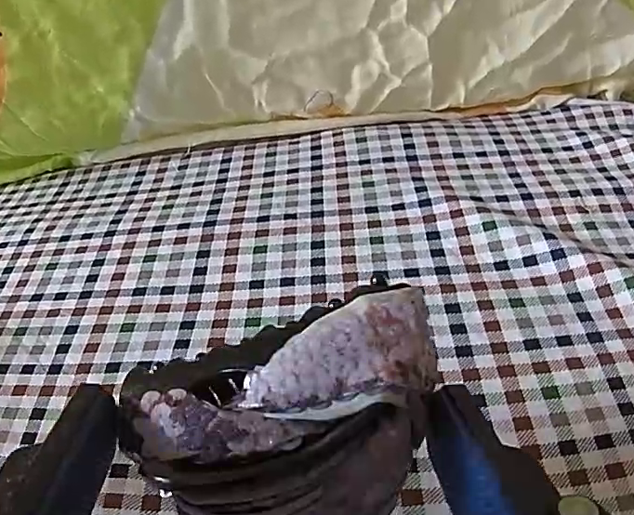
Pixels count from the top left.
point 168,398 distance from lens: 105 millimeters
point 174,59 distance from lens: 311 millimeters
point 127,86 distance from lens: 315 millimeters
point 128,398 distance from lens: 107 millimeters
